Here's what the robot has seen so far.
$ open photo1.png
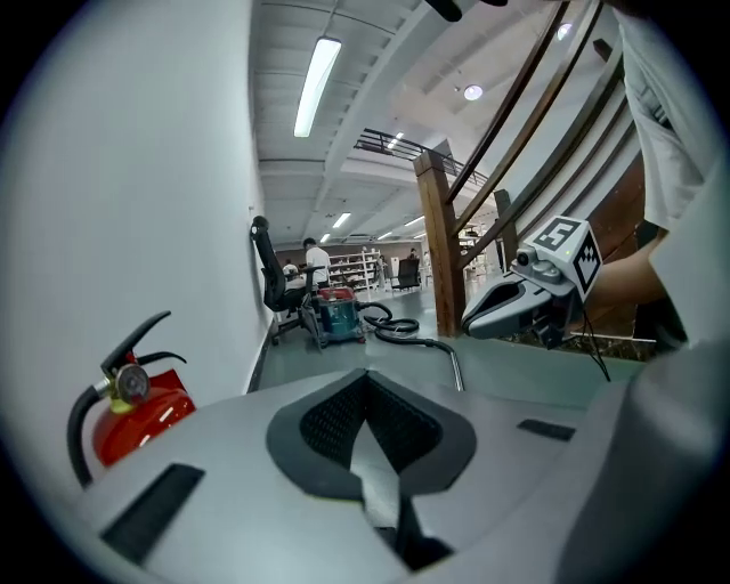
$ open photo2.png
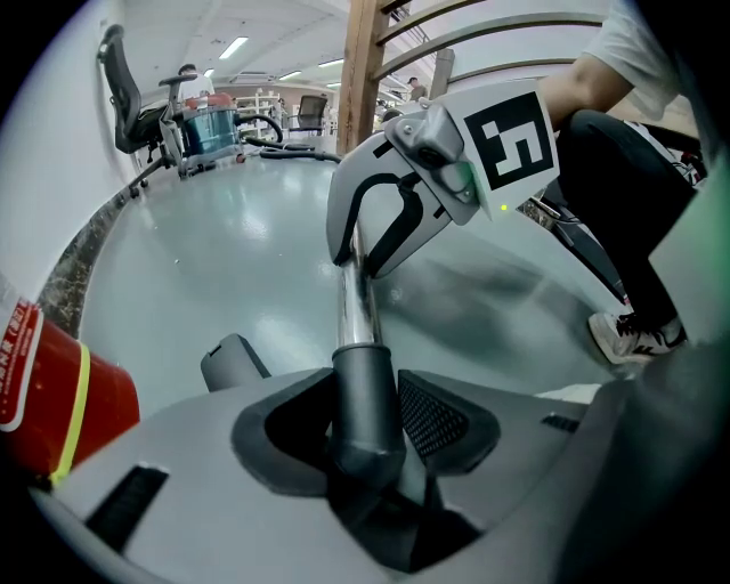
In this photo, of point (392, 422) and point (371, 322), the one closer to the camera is point (392, 422).
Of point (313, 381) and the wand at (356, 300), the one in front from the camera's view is point (313, 381).
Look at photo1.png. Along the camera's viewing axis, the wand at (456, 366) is 2.3ft out.
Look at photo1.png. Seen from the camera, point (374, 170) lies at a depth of 9.7ft.
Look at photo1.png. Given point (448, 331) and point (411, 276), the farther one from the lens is point (411, 276).
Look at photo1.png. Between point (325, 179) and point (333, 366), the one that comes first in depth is point (333, 366).
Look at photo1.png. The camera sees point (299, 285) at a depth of 4.8ft.
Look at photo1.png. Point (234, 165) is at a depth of 2.7ft.
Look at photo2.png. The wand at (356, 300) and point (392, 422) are 0.3ft apart.
